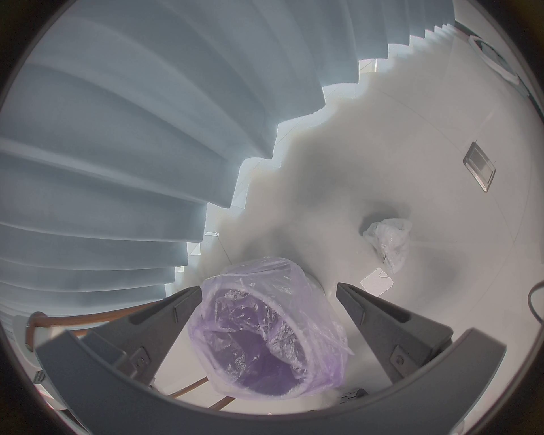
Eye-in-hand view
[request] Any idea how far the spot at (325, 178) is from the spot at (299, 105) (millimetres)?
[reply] Looks like 227 mm.
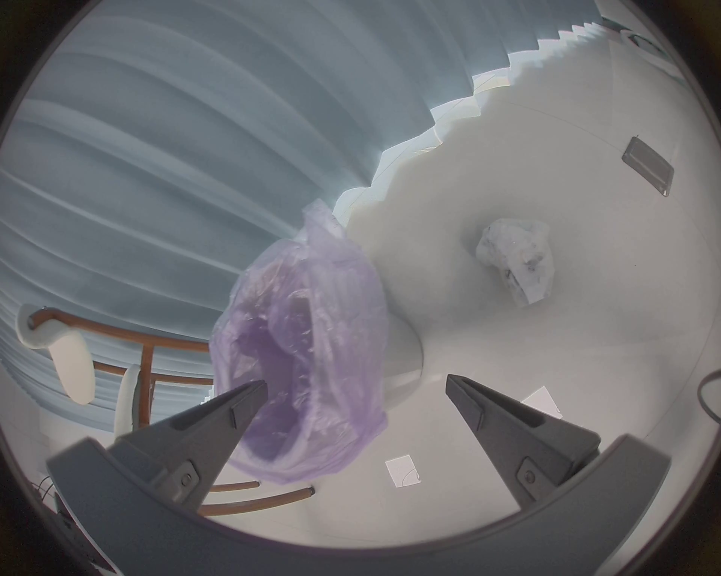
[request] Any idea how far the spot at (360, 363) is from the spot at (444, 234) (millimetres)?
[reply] Looks like 315 mm.
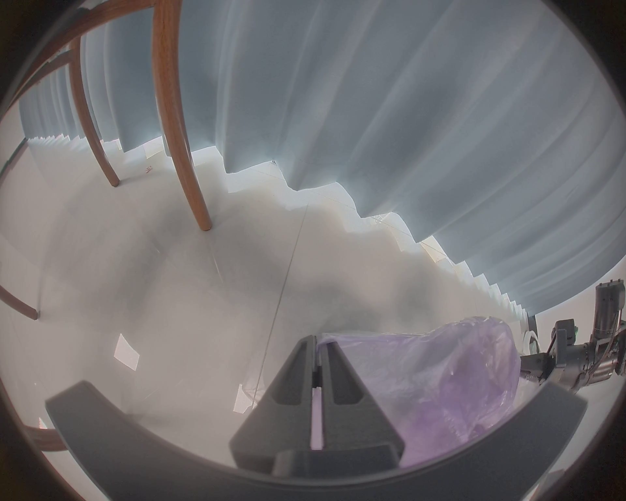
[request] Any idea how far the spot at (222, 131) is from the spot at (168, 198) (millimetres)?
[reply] Looks like 197 mm.
